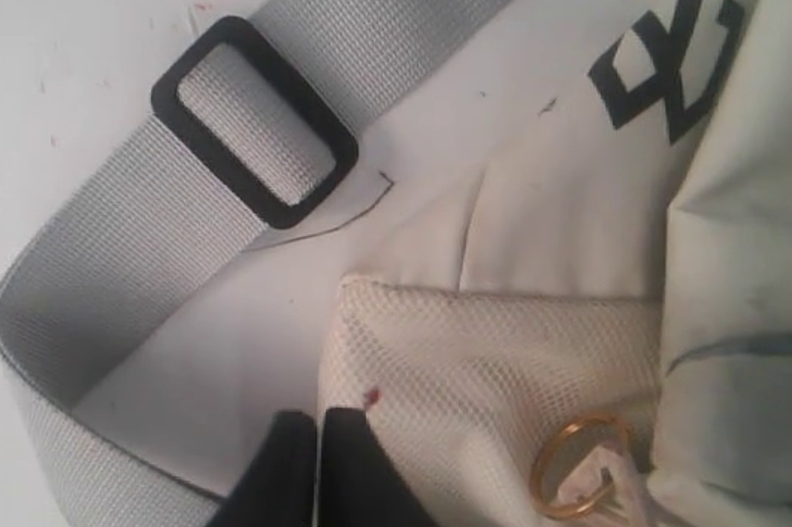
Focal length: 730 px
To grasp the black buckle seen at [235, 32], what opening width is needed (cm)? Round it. It measures about 3 centimetres.
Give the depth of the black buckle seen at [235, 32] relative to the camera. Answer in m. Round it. About 0.17 metres from the camera.
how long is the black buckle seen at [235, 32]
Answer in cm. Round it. About 5 centimetres, I think.
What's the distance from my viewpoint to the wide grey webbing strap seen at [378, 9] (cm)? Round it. About 17 centimetres from the camera.
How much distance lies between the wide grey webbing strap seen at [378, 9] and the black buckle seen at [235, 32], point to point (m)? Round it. It's about 0.03 metres.
